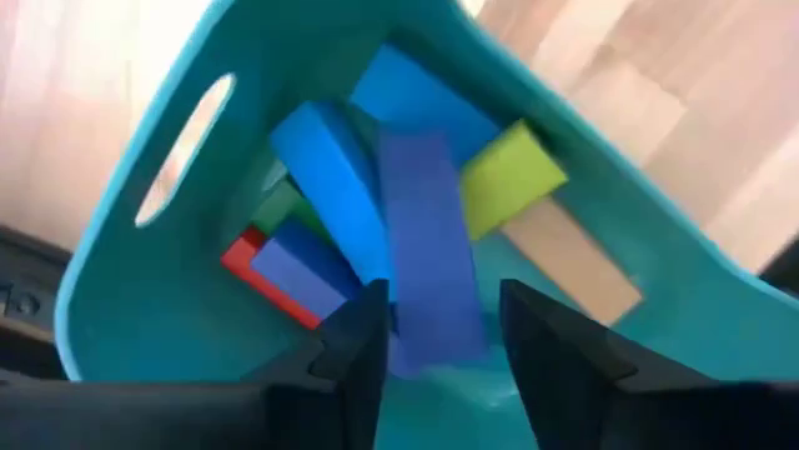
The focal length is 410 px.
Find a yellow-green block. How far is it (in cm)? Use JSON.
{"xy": [512, 178], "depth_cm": 13.0}
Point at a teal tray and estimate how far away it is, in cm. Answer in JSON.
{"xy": [139, 288], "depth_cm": 12.2}
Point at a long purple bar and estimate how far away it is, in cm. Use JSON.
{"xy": [431, 238], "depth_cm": 10.8}
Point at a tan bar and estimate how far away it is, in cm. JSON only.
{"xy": [577, 265], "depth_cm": 18.4}
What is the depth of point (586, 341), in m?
0.069
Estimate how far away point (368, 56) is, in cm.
13.9
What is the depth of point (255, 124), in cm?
13.1
